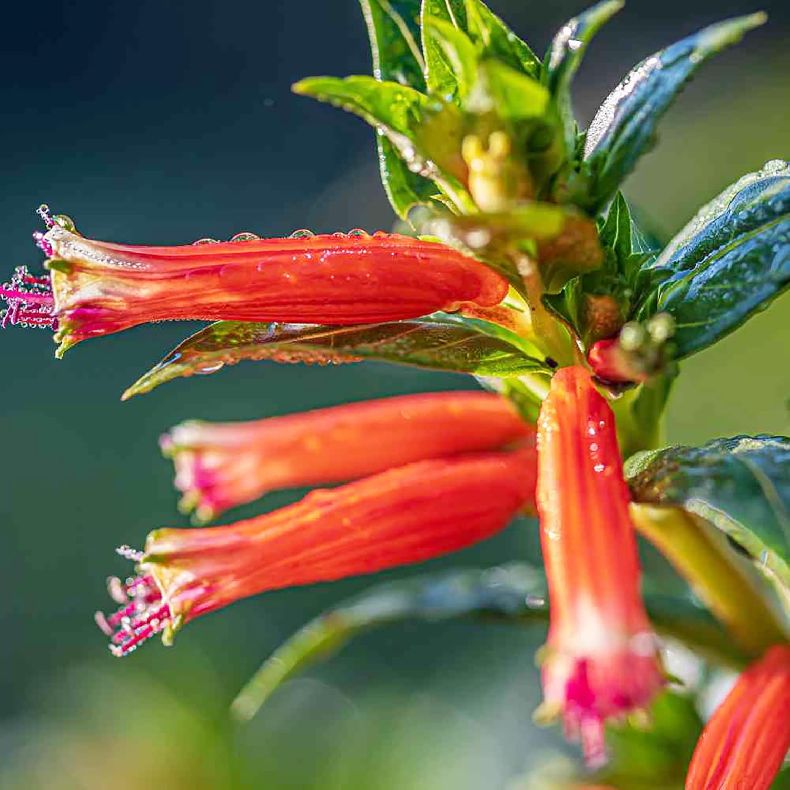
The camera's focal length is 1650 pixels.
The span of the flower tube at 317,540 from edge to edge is 5 mm.
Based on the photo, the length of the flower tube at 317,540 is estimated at 26 mm.
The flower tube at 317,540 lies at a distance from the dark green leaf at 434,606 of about 14 mm.
